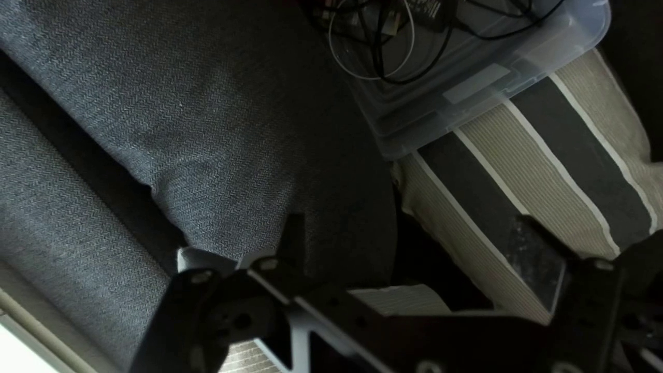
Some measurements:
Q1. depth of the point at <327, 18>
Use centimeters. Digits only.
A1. 62.9

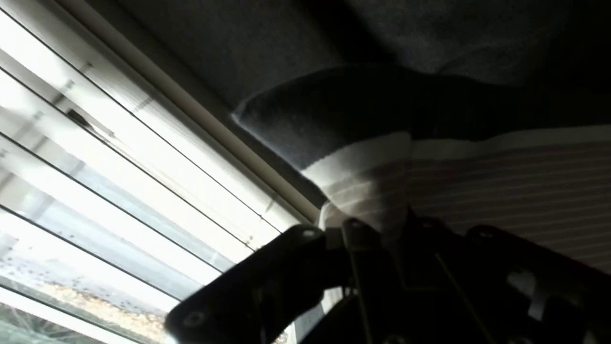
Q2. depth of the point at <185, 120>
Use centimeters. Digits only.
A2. 37.7

